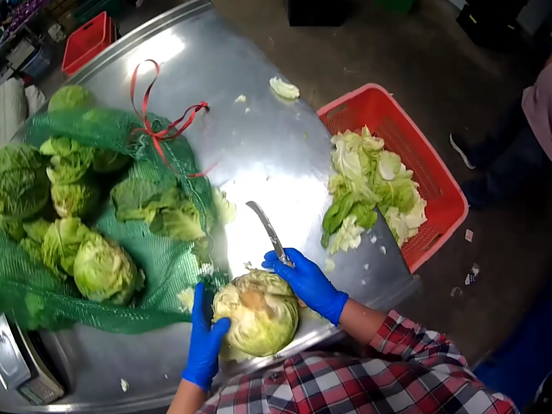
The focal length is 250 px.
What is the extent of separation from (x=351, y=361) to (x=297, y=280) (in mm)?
156

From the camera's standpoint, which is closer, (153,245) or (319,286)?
(319,286)

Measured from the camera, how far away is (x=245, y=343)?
12.99 inches

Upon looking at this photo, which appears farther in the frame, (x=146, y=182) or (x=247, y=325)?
(x=146, y=182)

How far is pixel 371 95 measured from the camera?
801 millimetres

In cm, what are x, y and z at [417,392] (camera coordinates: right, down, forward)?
(13.8, 16.5, 15.9)

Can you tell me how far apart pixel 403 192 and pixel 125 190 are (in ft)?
3.010

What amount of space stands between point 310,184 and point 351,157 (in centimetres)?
11.4

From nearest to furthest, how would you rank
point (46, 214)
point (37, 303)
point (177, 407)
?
1. point (177, 407)
2. point (37, 303)
3. point (46, 214)

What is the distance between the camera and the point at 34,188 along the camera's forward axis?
34.7cm

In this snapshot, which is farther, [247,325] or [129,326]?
[129,326]

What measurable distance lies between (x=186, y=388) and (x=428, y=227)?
945mm

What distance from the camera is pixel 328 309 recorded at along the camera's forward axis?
346mm

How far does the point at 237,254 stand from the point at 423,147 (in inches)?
28.34

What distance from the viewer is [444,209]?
78.4 cm

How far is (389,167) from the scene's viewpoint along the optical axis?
0.903m

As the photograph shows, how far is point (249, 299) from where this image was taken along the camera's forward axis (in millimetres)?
350

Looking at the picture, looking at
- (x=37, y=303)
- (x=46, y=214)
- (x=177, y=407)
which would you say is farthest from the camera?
(x=46, y=214)

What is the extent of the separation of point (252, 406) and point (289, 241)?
1.084 ft

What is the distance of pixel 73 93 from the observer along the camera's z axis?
0.446 m

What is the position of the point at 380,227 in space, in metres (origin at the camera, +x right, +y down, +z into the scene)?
(0.219, 0.041, 0.497)

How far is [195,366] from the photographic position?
1.043 ft

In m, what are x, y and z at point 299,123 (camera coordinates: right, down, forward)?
(0.056, -0.190, 0.554)
